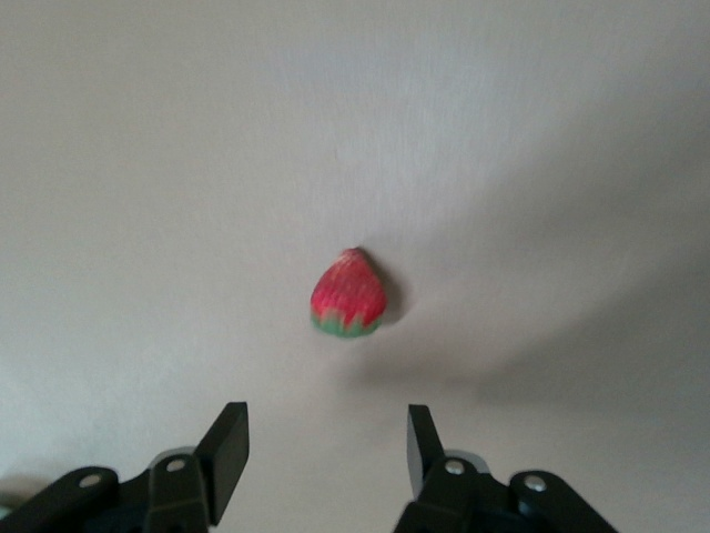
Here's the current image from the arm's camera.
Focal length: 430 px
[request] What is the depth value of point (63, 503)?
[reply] approximately 9.5cm
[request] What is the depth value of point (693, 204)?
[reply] approximately 14.1cm
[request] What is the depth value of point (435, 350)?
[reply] approximately 18.4cm
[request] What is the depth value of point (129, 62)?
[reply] approximately 21.0cm
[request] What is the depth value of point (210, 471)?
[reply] approximately 11.8cm
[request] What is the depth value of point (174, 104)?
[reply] approximately 20.5cm
